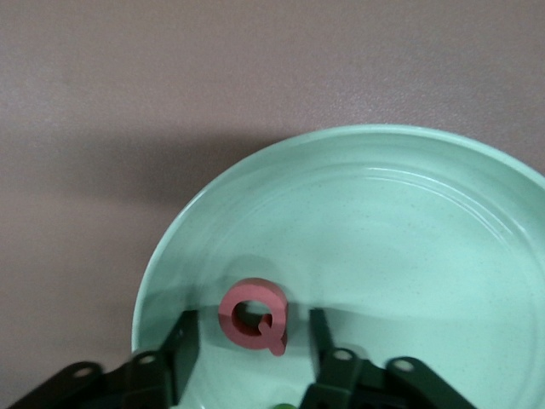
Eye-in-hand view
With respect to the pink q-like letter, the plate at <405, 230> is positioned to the right in the frame.
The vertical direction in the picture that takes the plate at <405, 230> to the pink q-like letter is down.
